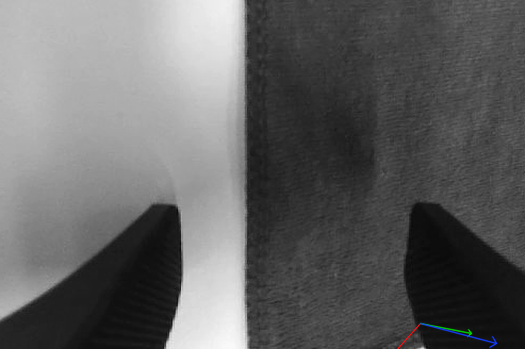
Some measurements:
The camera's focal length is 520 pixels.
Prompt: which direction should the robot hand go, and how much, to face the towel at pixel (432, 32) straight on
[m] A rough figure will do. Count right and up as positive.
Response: +0.04, +0.04

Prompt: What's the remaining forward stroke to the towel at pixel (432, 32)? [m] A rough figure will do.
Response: 0.04

